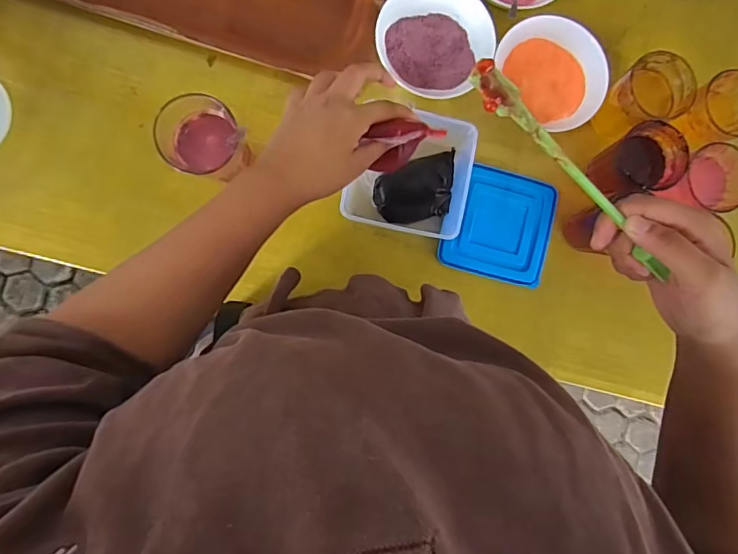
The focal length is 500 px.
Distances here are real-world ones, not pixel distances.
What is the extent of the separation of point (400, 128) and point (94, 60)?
0.428 m

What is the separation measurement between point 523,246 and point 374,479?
0.494 metres

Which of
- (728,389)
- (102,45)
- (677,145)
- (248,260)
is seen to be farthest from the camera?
(102,45)

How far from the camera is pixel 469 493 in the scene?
205 mm

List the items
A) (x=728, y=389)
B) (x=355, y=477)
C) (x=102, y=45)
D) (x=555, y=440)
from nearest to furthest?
(x=355, y=477) < (x=555, y=440) < (x=728, y=389) < (x=102, y=45)

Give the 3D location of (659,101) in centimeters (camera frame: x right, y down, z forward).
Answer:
(35.9, -21.6, 56.9)

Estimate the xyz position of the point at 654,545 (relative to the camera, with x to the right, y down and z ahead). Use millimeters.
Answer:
(128, 119, 220)

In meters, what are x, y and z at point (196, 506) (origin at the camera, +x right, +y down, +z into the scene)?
(-0.061, 0.082, 0.193)

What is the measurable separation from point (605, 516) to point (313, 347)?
15.5 centimetres

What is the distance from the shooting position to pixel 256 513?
0.190 meters

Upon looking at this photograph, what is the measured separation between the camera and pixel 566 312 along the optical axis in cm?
63.2

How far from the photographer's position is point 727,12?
0.624 meters

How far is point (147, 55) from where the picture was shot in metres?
0.618

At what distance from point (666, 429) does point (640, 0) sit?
1.935 feet

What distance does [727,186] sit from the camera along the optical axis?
54.3 centimetres

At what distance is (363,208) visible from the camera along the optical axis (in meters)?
0.619

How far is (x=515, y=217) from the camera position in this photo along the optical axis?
62.6 cm

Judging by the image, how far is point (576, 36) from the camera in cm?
56.7

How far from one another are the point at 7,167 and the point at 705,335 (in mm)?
730

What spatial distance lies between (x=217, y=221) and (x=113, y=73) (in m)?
0.359

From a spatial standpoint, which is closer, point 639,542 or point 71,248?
point 639,542

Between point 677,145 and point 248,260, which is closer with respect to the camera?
point 248,260
